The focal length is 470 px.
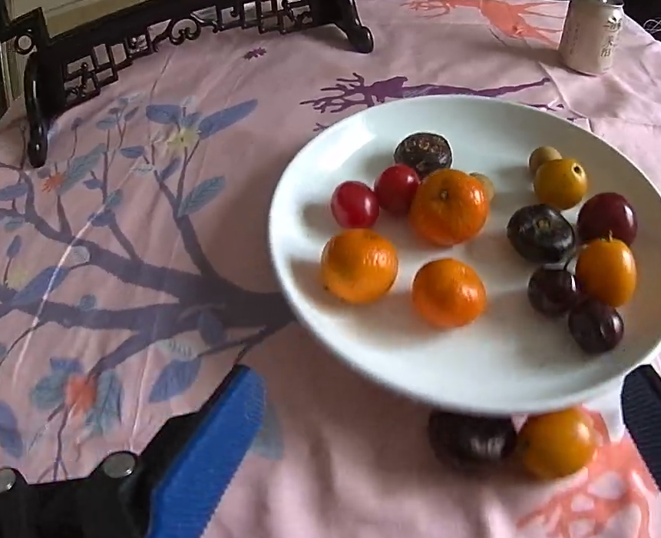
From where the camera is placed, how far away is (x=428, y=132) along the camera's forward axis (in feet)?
1.115

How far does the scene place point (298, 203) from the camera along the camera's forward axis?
28.9 cm

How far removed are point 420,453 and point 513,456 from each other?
4.5 centimetres

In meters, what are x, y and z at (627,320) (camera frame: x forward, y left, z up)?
(0.226, -0.164, -0.032)

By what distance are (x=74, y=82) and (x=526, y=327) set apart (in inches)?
19.77

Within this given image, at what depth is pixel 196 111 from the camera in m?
0.411

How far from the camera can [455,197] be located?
25.7cm

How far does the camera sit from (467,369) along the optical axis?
0.228m

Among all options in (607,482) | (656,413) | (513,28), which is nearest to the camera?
(656,413)

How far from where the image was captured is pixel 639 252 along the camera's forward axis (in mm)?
251

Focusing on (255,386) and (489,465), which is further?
(489,465)

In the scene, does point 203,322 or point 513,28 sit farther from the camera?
point 513,28

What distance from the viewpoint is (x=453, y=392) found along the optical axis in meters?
0.212

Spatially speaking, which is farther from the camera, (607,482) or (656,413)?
(607,482)

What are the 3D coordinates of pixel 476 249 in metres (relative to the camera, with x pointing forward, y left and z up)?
(0.278, -0.089, 0.012)

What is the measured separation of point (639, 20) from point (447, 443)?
4.159 ft

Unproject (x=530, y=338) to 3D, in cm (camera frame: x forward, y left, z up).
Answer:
(23.4, -10.5, -3.9)

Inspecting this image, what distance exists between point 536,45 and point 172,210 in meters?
0.438

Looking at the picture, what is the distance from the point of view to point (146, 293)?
0.942ft

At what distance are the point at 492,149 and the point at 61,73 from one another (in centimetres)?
44.4

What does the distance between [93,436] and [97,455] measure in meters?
0.011

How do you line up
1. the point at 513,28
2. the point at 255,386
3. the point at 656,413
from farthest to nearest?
1. the point at 513,28
2. the point at 255,386
3. the point at 656,413

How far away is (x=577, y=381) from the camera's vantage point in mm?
205
